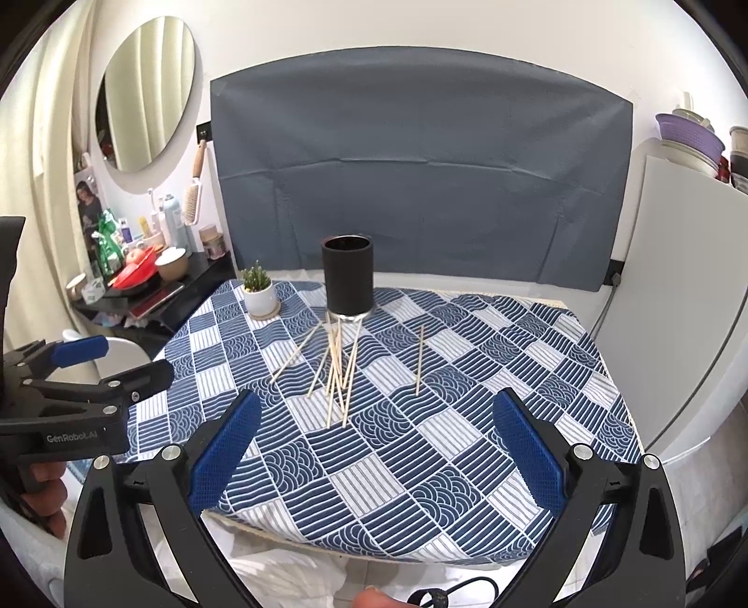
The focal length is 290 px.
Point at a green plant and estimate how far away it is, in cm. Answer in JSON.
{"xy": [255, 277], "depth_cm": 59.3}
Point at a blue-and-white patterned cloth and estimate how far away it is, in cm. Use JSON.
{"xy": [419, 480], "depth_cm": 32.6}
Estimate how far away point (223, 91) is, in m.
0.526
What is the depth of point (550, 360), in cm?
49.1
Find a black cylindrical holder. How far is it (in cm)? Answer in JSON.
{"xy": [346, 256], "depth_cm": 53.7}
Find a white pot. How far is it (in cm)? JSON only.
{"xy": [261, 302], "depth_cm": 59.9}
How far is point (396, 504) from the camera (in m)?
0.297
